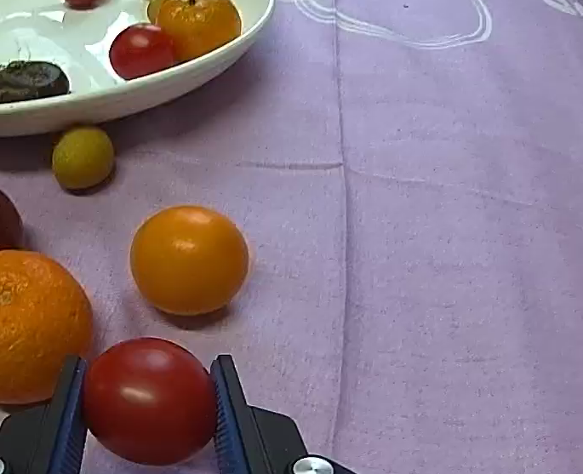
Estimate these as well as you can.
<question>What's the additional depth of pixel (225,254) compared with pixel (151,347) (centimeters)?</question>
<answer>4.3 cm.</answer>
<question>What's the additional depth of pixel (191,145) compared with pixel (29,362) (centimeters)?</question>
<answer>10.7 cm.</answer>
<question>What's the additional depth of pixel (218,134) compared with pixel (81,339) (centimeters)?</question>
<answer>10.1 cm.</answer>
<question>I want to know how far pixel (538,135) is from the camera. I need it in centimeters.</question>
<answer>25.7 cm.</answer>
